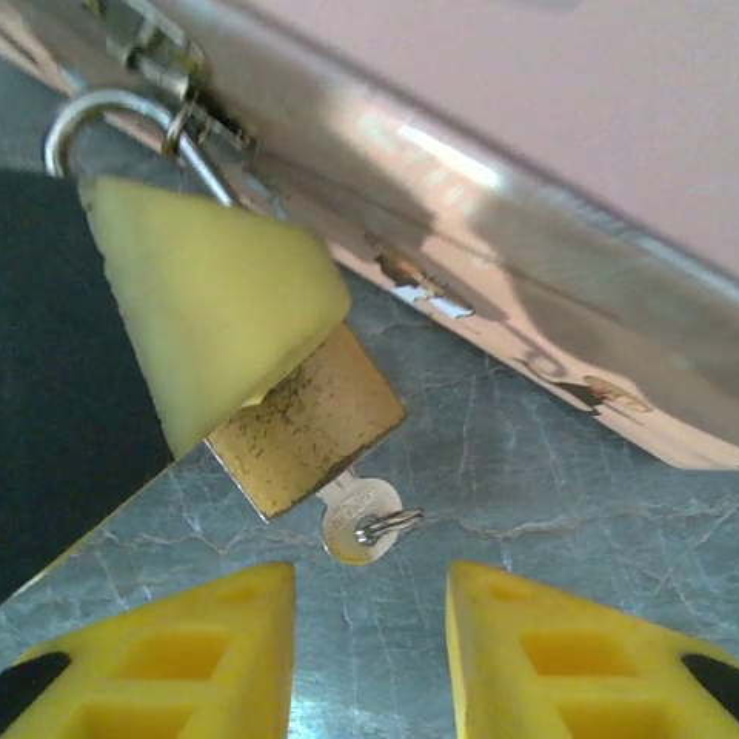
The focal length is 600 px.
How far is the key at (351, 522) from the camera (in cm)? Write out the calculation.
Real size ≈ 2.3 cm
Edges: (326, 548), (390, 484)
Apparent size = √((390 − 326)² + (548 − 484)²) = 91 px
Distance = focal length × real size / apparent size = 600 × 2.3 / 91 = 15.2 cm
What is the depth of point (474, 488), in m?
0.155
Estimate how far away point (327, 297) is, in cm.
9.3
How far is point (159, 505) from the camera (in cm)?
16.5
